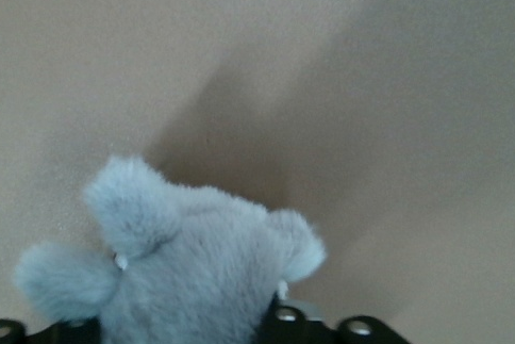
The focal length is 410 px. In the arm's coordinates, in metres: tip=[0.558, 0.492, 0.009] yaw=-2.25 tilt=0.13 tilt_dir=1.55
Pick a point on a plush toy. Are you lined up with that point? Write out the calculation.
Plush toy: pixel (179, 293)
Spot straight below the gripper: (200, 274)
Offset right in the image ~ 0.003 m
Offset up in the image ~ 0.026 m (measured parallel to the ground, though from here the point appears below the landing spot)
Image right, in the arm's axes = (cos(yaw), sin(yaw)) = (cos(-2.25), sin(-2.25)) = (-0.628, -0.778)
Image up, in the arm's axes = (-sin(yaw), cos(yaw)) = (0.778, -0.628)
Move = offset right * image right + offset up * image up = 0.003 * (-0.628, -0.778) + 0.026 * (0.778, -0.628) = (0.018, -0.019) m
New position = tip + move = (0.558, 0.492) + (0.018, -0.019) = (0.576, 0.473) m
Length of the move = sqrt(0.018**2 + (-0.019)**2) = 0.026 m
Lined up (within 0.02 m)? 0.026 >= 0.02, so no
